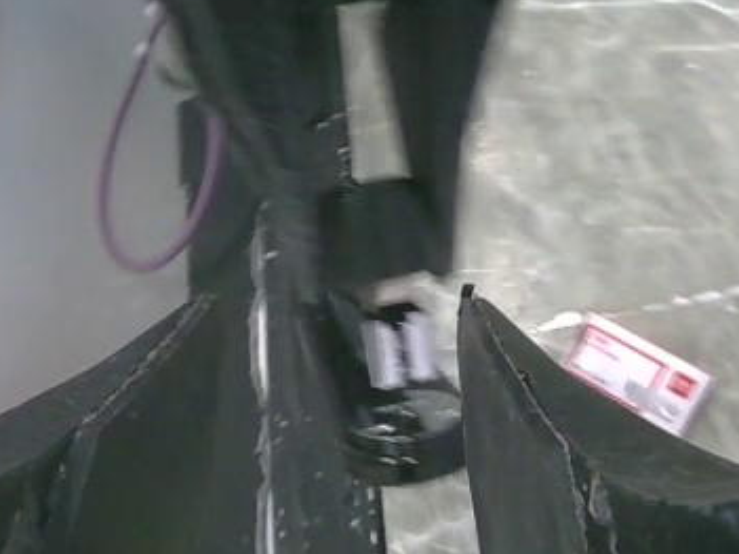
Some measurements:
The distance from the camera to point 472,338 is 13.1 cm.
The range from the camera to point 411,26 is 19.5 cm.
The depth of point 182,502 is 12.1 cm.
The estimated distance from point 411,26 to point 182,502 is 12.4 cm.
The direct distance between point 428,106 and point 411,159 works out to 2.0 cm.
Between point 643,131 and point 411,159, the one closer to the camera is point 411,159.
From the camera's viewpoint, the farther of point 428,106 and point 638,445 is point 428,106.
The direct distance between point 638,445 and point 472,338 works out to 4.8 cm.
